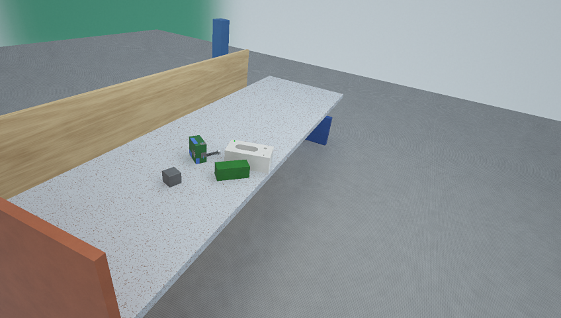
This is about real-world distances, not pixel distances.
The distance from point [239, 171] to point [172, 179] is 22.4 centimetres.
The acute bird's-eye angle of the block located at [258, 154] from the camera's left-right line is 7°.
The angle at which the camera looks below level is 30°.
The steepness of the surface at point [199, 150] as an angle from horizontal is 90°.
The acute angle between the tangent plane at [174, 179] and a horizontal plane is 89°.
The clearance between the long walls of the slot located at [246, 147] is 3.8 centimetres.
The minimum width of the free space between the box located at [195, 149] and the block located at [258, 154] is 6.8 centimetres.
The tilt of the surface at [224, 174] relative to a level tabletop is 90°.
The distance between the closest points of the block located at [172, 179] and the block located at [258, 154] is 18.0 centimetres.
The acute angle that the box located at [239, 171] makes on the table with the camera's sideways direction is 20°.
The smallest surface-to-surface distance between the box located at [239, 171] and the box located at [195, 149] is 8.1 centimetres.
